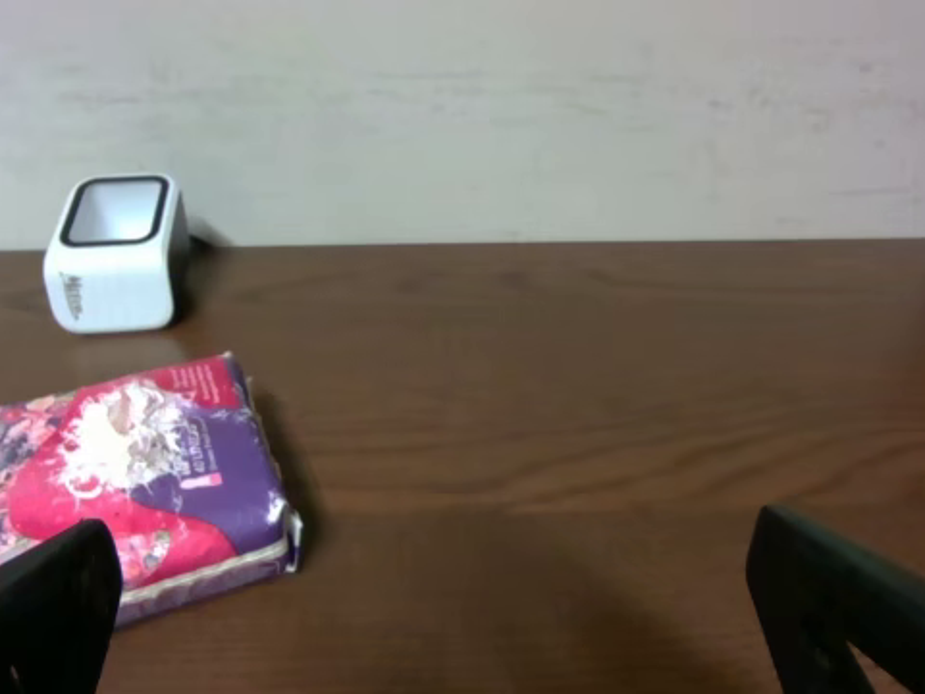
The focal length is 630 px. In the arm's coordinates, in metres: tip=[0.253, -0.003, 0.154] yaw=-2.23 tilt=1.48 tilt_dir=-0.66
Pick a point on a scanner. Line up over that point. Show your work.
Scanner: pixel (112, 253)
Spot straight below the gripper: below the image
Offset right in the image ≈ -0.226 m
Offset up in the image ≈ 0.355 m
Image right, in the arm's axes = (cos(yaw), sin(yaw)) = (cos(-2.23), sin(-2.23)) = (-0.612, -0.790)
Image up, in the arm's axes = (-sin(yaw), cos(yaw)) = (0.790, -0.612)
Move = offset right × image right + offset up × image up = -0.226 × (-0.612, -0.790) + 0.355 × (0.790, -0.612) = (0.419, -0.039) m
Target = tip + move = (0.253, -0.003) + (0.419, -0.039) = (0.672, -0.042) m
Length of the move = √(0.419² + (-0.039)²) = 0.421 m
Lined up before the move (within 0.02 m)? 0.421 ≥ 0.02, so no
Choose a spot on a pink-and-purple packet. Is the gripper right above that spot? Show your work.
Pink-and-purple packet: pixel (130, 484)
Spot straight below the gripper: below the image
Offset right in the image ≈ -0.120 m
Offset up in the image ≈ 0.124 m
Image right, in the arm's axes = (cos(yaw), sin(yaw)) = (cos(-2.23), sin(-2.23)) = (-0.612, -0.790)
Image up, in the arm's axes = (-sin(yaw), cos(yaw)) = (0.790, -0.612)
Move = offset right × image right + offset up × image up = -0.120 × (-0.612, -0.790) + 0.124 × (0.790, -0.612) = (0.171, 0.019) m
Target = tip + move = (0.253, -0.003) + (0.171, 0.019) = (0.424, 0.016) m
Length of the move = √(0.171² + 0.019²) = 0.172 m
Lined up (within 0.02 m)? 0.172 ≥ 0.02, so no
